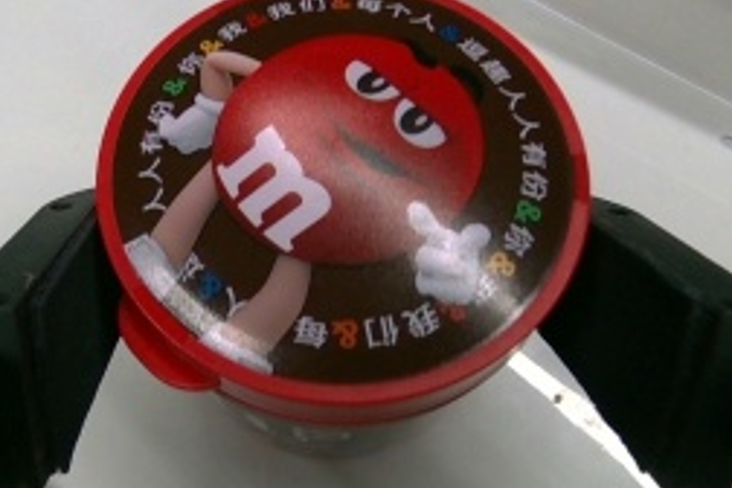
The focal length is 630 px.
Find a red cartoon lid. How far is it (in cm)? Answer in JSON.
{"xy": [341, 172], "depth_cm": 8.2}
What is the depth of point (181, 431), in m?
0.140
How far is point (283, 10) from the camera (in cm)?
9.4
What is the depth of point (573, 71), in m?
0.176
